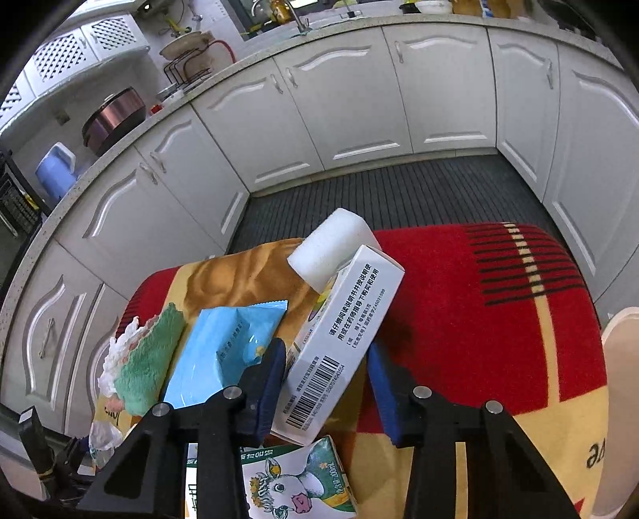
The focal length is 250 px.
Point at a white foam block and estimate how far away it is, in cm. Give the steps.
Position in the image: (331, 243)
Edges: (296, 273), (366, 223)
Apparent span = sqrt((366 - 296)**2 + (273 - 223)**2) = 86 px
True span ~ 5.7 cm
Distance from the camera = focal length * true span / apparent span = 250 * 5.7 / 86 = 16.6 cm
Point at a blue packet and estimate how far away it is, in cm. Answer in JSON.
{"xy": [224, 347], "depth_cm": 14.5}
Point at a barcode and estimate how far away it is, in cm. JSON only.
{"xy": [313, 393], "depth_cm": 10.0}
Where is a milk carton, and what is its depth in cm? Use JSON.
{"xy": [295, 482], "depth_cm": 11.6}
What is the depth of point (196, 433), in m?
0.06
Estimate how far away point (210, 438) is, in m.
0.06
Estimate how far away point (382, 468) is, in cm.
11.1
